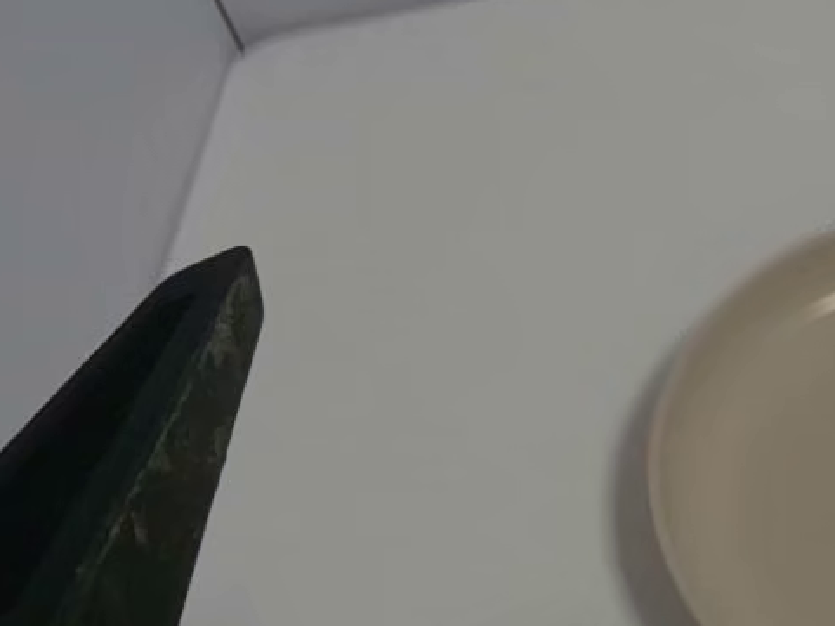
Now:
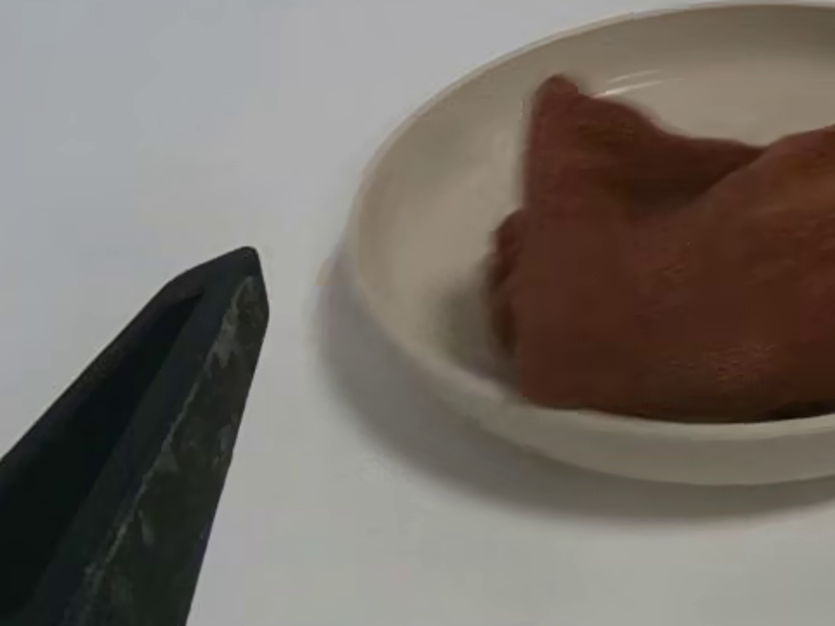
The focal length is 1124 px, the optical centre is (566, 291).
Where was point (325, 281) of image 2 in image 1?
[605, 450]
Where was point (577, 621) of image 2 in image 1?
out of view
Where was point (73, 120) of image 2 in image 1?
[361, 221]
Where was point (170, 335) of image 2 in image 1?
on the gripper
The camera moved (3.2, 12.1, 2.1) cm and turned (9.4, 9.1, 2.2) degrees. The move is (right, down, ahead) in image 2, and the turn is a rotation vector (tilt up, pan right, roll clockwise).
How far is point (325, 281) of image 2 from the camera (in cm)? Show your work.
Same point in image 1: (605, 450)
Lens distortion: small
With the camera's turn undone = (605, 450) rotated by (-9.4, -9.1, -2.2) degrees = (433, 648)
Shift in y = 648 - 281 = 367 px
Pixels from centre = 648 - 291 = 357 px
Depth = (focal length * move down - pixels from centre * move ahead) / shift = (1124 * 12.1 - 357 * 2.1) / 367 = (13600.4 - 749.7) / 367 = 12850.7 / 367 = 35.0 cm
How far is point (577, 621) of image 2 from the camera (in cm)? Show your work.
Same point in image 1: out of view, so can't triangulate
Depth by eye ~ 25.1 cm
